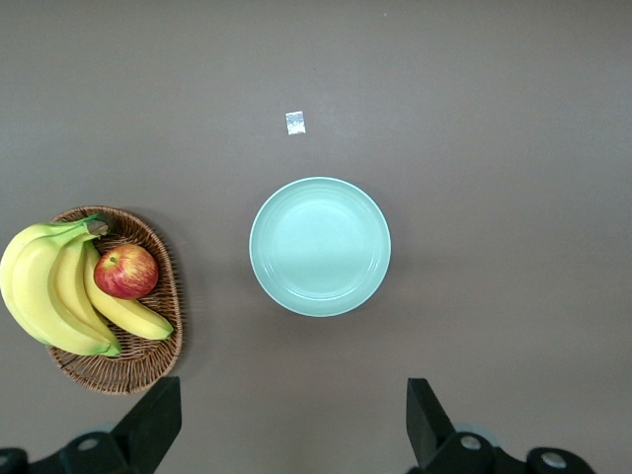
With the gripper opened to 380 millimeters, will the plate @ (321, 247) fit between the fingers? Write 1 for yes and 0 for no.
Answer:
1
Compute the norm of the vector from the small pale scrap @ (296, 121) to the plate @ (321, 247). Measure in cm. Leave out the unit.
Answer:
17.9
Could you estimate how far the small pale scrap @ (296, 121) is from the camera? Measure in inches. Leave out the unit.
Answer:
20.9
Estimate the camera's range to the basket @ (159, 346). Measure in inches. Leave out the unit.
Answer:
22.3
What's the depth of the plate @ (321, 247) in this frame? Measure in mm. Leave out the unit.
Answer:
551
